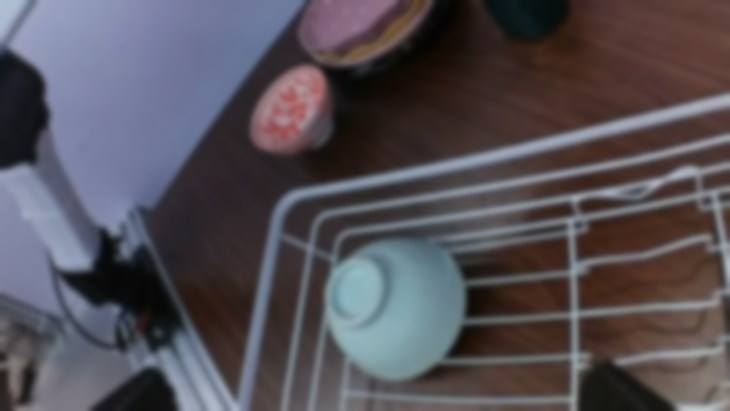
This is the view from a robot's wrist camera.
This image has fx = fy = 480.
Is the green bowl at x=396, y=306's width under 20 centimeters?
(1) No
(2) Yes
2
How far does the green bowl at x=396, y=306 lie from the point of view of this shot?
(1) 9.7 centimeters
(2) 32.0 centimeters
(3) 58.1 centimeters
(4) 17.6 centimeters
2
